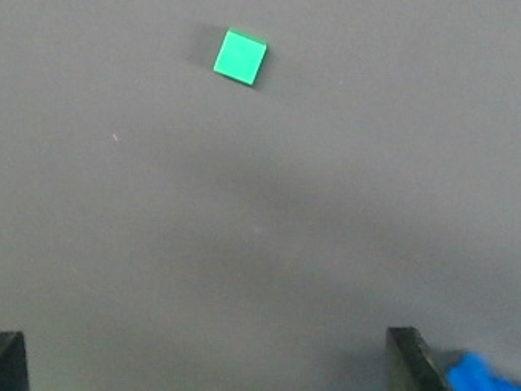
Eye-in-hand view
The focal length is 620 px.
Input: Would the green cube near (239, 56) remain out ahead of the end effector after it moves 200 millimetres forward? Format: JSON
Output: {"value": true}
